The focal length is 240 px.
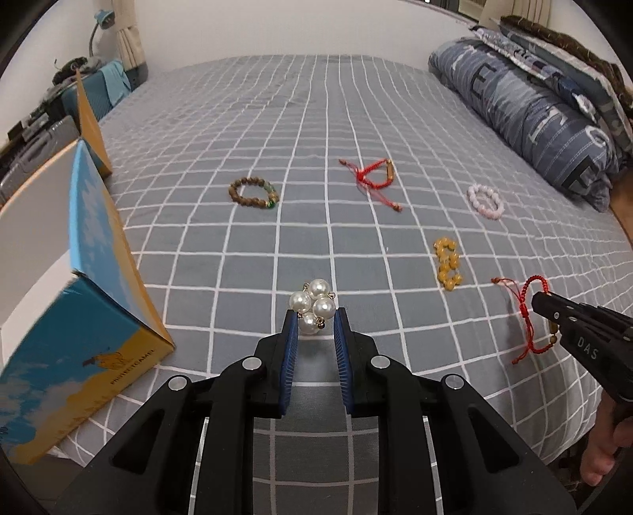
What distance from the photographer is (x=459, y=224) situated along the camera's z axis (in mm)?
257

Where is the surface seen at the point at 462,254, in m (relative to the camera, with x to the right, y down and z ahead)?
(0.160, -0.006, 0.230)

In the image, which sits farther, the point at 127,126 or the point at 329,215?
the point at 127,126

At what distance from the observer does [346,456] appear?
11.8 centimetres

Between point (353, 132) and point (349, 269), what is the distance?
31.7cm

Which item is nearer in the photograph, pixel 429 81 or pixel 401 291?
pixel 401 291

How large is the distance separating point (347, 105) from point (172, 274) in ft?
1.852

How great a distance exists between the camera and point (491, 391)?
0.462 ft

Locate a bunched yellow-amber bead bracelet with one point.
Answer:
(447, 263)

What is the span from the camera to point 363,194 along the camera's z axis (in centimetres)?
27.4

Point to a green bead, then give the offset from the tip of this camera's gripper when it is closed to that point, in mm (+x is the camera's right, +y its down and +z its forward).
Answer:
(253,193), offset (-72, -112, 140)

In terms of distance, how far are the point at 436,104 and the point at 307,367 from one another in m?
0.867

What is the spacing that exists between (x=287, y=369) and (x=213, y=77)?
1.020 meters

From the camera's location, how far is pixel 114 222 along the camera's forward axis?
19.5 cm

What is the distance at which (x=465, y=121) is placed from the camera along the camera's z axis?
56.8cm

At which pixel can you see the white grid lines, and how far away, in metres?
[317,178], 0.294 metres

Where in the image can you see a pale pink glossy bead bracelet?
(485,200)

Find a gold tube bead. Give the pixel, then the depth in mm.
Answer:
[389, 171], 306 mm

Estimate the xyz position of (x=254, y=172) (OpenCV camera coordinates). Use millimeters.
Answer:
(-79, -116, 301)

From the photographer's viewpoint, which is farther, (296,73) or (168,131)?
(296,73)

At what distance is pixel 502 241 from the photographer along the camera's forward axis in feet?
0.809

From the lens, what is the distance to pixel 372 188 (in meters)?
0.283
